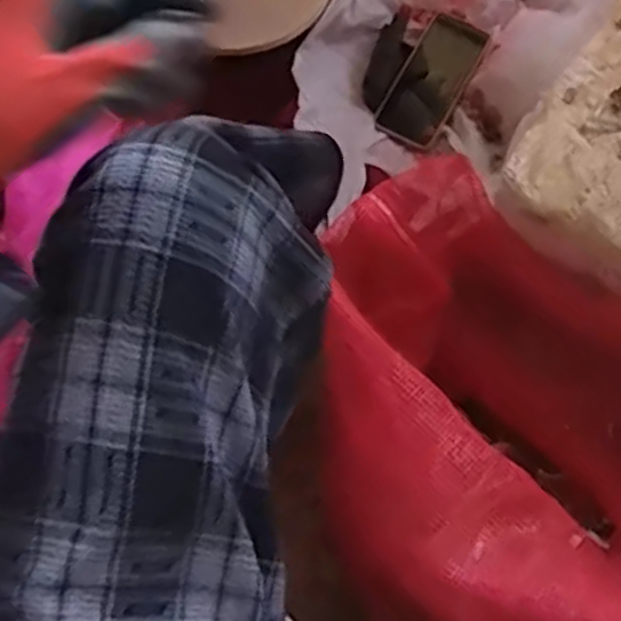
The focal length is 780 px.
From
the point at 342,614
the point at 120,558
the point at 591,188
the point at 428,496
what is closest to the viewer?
the point at 120,558

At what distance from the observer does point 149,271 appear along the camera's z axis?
0.429m

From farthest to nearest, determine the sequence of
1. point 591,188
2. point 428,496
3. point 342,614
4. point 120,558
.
point 342,614 → point 428,496 → point 591,188 → point 120,558

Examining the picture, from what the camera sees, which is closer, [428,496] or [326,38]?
[428,496]

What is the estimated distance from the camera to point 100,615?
427 mm

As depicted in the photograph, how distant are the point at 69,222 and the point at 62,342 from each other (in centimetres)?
6.9

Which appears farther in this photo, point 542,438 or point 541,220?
point 542,438

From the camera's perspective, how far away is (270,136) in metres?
0.596

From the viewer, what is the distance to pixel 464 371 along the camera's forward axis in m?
0.769

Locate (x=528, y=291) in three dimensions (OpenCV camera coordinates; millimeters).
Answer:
(213, -18, 738)

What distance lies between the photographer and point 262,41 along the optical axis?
872 mm

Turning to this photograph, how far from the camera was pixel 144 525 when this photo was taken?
433 mm

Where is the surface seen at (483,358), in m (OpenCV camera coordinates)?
(0.171, 0.047, 0.763)

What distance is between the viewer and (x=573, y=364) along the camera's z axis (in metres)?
0.726

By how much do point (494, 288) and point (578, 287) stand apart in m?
0.082

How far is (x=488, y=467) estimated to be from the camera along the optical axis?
62.2cm

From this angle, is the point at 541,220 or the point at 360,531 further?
the point at 360,531

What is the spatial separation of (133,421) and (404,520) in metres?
0.349

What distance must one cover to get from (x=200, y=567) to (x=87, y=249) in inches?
7.07

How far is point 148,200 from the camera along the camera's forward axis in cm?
43.6

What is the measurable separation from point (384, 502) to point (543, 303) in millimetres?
233

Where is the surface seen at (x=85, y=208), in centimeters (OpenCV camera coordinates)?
(-11.9, -5.7, 44.8)

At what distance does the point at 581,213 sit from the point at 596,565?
0.280 meters
